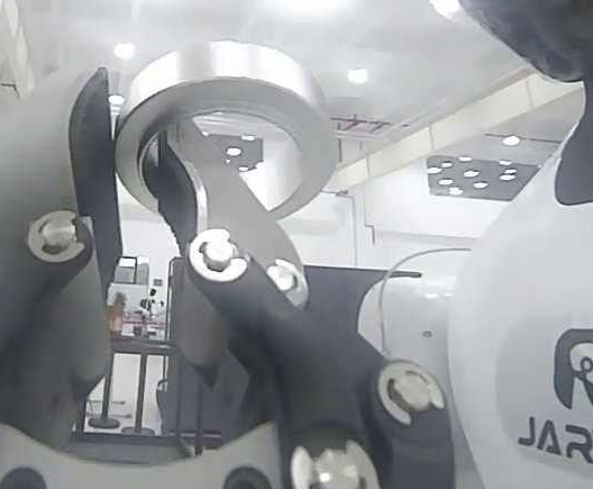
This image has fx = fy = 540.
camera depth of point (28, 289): 81 mm
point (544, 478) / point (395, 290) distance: 225 mm
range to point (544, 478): 273 mm
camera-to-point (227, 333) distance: 90 mm
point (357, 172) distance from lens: 8831 mm
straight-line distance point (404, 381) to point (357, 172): 8869 mm
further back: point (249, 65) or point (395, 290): point (395, 290)
